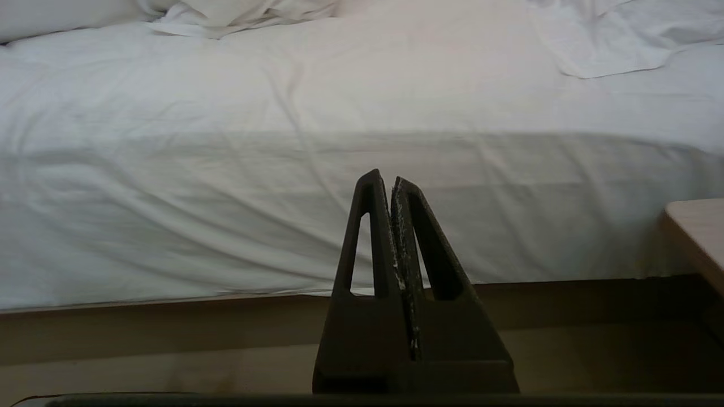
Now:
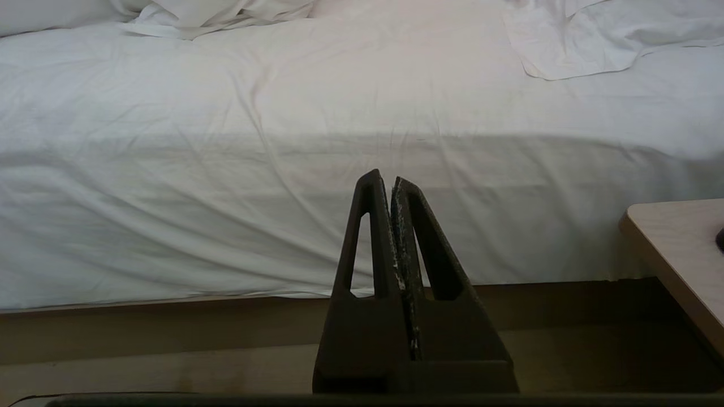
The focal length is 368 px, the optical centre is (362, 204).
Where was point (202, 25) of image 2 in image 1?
[229, 24]
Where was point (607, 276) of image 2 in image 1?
[634, 274]
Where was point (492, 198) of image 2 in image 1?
[526, 195]
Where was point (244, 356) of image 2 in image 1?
[264, 355]
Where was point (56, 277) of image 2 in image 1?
[88, 275]
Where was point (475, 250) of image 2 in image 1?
[506, 248]
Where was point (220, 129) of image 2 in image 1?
[258, 127]
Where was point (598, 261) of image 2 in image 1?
[626, 259]
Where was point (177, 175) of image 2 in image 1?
[214, 173]
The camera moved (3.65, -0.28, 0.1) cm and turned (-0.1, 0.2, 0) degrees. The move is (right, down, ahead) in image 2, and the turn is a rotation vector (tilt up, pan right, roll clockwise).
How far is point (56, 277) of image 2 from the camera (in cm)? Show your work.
Same point in image 1: (88, 275)
Lens distortion: small
With the camera's turn undone = (88, 275) rotated by (0.1, -0.2, 0) degrees = (86, 275)
Disparity in x = 86 - 56 = 30 px
Pixels from centre = 86 - 362 = -276 px
Depth = (focal length × move right - pixels from centre × move ahead) / disparity = (368 × 3.65 - (-276) × 0.1) / 30 = (1343.2 - (-27.6)) / 30 = 1370.8 / 30 = 45.7 cm
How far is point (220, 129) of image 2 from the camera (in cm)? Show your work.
Same point in image 1: (258, 127)
Lens distortion: small
With the camera's turn undone = (258, 127) rotated by (0.1, -0.2, 0) degrees = (257, 126)
Disparity in x = 257 - 220 = 37 px
Pixels from centre = 257 - 362 = -105 px
Depth = (focal length × move right - pixels from centre × move ahead) / disparity = (368 × 3.65 - (-105) × 0.1) / 37 = (1343.2 - (-10.5)) / 37 = 1353.7 / 37 = 36.6 cm
